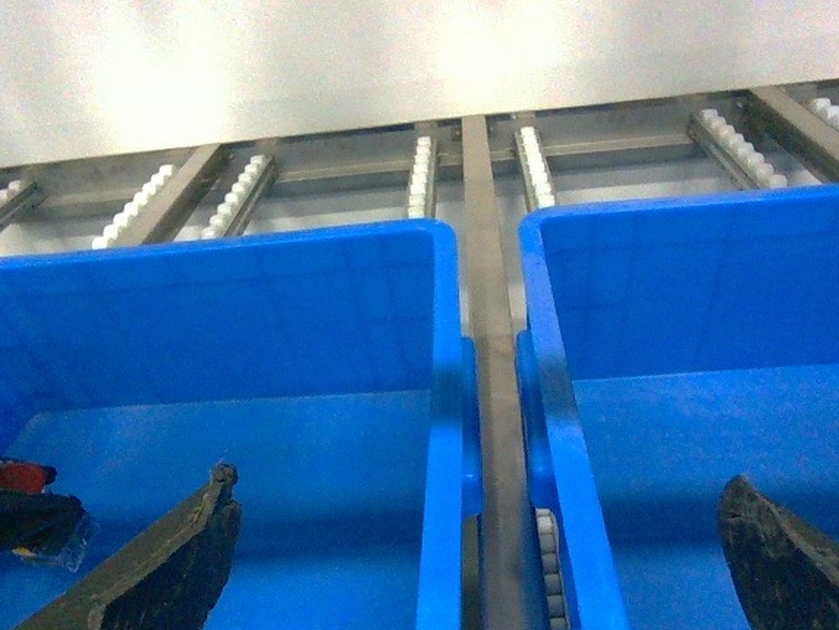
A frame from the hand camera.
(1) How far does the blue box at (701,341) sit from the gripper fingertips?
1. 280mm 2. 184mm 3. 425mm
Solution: 3
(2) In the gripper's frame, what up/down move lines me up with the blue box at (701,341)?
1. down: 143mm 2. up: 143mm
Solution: 1
